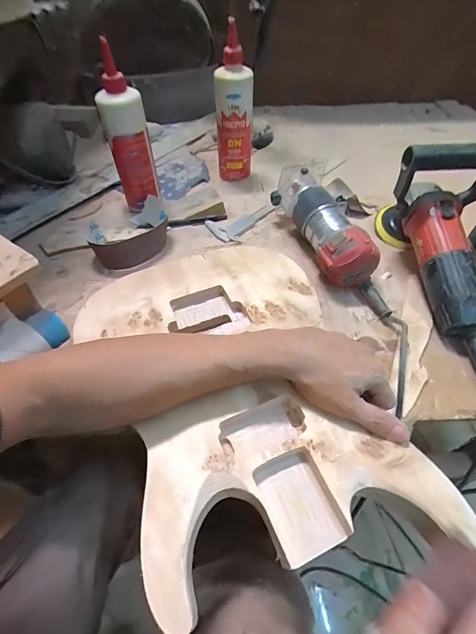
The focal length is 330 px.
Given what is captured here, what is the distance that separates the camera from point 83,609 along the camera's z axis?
417 mm

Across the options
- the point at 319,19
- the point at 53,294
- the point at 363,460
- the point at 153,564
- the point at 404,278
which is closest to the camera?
the point at 153,564

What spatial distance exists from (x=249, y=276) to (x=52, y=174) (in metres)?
0.43

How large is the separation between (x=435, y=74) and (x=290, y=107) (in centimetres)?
62.7

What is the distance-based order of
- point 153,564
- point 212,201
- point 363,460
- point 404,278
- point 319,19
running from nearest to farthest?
1. point 153,564
2. point 363,460
3. point 404,278
4. point 212,201
5. point 319,19

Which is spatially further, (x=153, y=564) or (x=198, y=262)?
(x=198, y=262)

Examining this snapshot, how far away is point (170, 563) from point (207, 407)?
0.417ft

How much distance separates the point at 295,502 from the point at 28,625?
364mm

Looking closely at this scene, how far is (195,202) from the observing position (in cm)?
60.6

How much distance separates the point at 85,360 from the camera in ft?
0.95

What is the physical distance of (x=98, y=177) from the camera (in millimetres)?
644

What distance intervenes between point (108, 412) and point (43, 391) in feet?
0.18

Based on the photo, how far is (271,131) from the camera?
810 millimetres

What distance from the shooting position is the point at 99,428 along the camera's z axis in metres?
0.30

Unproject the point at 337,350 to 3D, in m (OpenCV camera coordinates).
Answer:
(0.099, 0.033, 0.332)

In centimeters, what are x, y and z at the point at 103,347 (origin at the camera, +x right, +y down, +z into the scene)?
(-12.3, 2.8, 30.5)

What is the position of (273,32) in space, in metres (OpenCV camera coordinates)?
(0.067, -0.539, 0.633)

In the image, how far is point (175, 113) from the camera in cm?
82.6

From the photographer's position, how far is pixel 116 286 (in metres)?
0.44

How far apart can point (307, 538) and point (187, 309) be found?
0.901 feet

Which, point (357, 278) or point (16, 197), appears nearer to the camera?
point (357, 278)

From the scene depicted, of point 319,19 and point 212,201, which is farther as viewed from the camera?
point 319,19

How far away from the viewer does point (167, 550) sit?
263 mm
